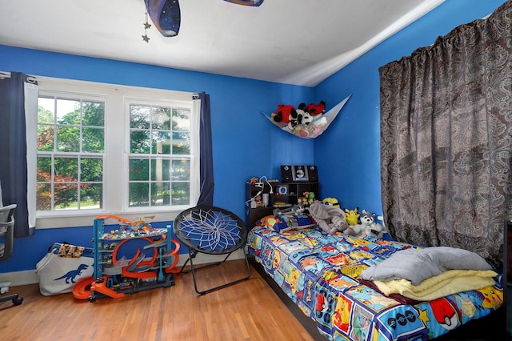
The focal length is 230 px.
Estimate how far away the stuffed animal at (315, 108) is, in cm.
342.9
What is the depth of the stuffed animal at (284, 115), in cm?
337.9
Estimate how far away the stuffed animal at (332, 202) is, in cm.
322.5
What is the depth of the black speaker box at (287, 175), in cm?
348.6
